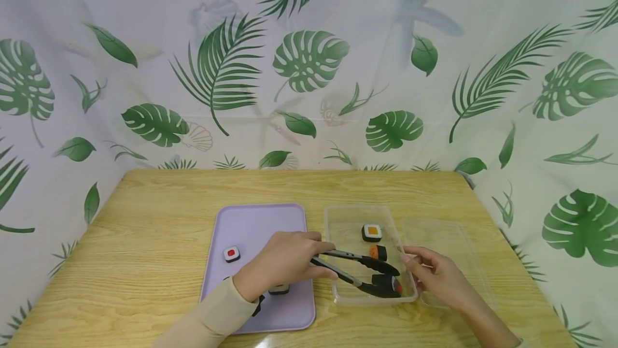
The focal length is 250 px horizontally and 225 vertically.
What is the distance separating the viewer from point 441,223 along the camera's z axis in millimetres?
626

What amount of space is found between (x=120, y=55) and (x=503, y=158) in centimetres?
86.3

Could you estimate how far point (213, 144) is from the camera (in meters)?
0.675

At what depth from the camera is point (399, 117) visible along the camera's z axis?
0.602 metres

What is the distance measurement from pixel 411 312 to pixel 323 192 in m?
0.349

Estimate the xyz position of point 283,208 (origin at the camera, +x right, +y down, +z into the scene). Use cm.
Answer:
(-4.3, 9.8, 63.4)

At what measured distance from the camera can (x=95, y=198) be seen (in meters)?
0.608

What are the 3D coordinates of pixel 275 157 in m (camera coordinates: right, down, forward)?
(-0.073, -0.052, 0.717)

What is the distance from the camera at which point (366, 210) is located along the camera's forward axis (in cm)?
63.5

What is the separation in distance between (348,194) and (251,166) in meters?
0.294

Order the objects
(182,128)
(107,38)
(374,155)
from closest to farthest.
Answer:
(107,38) → (182,128) → (374,155)

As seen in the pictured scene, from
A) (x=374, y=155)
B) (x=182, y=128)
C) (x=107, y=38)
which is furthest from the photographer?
(x=374, y=155)

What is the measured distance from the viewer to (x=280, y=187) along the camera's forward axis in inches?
27.56

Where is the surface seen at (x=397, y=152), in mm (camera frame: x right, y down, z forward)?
(271, -66, 697)

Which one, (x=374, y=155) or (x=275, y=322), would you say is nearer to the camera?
(x=275, y=322)

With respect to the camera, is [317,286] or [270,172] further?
[270,172]

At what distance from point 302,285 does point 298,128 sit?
0.395 m

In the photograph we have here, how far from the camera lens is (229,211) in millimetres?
613

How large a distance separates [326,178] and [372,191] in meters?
0.133

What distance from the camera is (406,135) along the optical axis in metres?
0.646

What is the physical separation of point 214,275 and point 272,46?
0.516 m

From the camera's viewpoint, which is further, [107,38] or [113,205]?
[113,205]

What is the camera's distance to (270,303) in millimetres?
489
